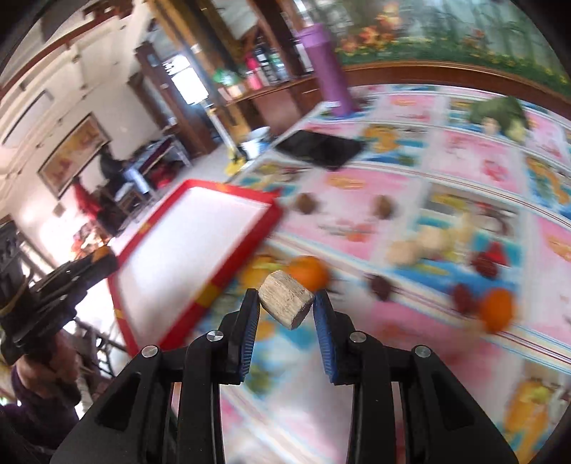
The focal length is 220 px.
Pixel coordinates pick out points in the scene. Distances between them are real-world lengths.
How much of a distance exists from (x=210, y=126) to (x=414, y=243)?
4053mm

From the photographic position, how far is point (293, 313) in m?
0.105

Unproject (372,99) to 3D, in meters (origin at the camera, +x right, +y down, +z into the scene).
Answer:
(0.210, -0.331, 0.414)

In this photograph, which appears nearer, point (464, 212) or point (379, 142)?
point (464, 212)

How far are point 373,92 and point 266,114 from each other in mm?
1355

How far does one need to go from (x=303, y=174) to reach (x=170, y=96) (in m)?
3.770

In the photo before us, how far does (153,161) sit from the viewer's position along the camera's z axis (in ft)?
9.777

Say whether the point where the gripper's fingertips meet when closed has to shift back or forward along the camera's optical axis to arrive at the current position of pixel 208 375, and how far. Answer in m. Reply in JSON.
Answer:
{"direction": "back", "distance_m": 0.075}

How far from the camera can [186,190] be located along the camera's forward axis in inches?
16.41

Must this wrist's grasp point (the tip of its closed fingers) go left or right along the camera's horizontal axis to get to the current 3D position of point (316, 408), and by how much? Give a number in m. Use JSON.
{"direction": "right", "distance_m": 0.022}

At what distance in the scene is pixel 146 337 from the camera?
0.736ft

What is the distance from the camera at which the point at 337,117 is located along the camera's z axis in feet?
1.372

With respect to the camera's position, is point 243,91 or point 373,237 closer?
point 373,237

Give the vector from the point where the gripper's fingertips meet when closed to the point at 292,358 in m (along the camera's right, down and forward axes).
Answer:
(0.006, 0.058, 0.025)

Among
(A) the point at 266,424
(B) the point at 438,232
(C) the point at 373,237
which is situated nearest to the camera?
(A) the point at 266,424

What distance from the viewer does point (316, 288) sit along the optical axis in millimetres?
171

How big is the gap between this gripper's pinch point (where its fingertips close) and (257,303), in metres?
0.022

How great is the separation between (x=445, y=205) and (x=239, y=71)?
7.187ft

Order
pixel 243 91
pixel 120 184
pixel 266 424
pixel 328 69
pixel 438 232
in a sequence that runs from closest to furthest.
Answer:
pixel 266 424 < pixel 438 232 < pixel 328 69 < pixel 243 91 < pixel 120 184

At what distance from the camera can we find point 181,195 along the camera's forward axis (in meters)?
0.411

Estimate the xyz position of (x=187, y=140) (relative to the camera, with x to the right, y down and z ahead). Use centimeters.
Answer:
(-175.5, -179.3, 344.5)

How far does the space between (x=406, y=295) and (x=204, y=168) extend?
132.88 inches

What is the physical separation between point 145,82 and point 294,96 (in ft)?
13.496

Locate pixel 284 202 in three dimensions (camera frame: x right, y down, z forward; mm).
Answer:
(1, -48, 292)

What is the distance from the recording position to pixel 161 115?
3.684 metres

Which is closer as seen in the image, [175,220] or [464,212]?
[464,212]

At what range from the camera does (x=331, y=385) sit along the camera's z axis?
0.129 meters
